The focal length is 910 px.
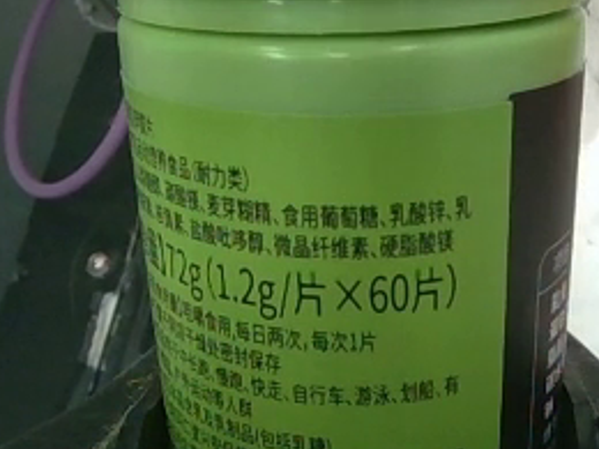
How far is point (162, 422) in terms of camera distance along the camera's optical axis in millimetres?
113

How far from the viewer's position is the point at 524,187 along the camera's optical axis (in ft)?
0.277

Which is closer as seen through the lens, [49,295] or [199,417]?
[199,417]

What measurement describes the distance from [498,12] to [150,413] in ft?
0.206

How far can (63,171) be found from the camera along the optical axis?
0.479m

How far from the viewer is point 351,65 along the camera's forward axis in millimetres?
75

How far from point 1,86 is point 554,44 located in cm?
47.9

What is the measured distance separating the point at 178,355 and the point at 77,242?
1.210 ft

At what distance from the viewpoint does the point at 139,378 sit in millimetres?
119

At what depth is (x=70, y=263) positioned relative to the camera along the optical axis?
0.451 m

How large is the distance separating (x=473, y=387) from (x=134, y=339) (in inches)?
13.65

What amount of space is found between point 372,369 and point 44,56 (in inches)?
18.40

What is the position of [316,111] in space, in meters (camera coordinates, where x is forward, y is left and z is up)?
(0.077, -0.002, 0.010)

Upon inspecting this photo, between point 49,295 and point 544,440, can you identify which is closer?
point 544,440

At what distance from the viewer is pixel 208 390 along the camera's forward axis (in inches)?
3.73

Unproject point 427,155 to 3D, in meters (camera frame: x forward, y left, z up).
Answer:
(0.079, -0.011, 0.006)

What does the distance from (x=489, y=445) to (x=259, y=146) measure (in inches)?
1.55

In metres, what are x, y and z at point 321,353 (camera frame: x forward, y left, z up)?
(0.086, -0.002, -0.012)

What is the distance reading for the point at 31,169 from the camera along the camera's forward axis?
48.6 centimetres

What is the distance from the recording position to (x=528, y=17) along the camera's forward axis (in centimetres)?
7.9
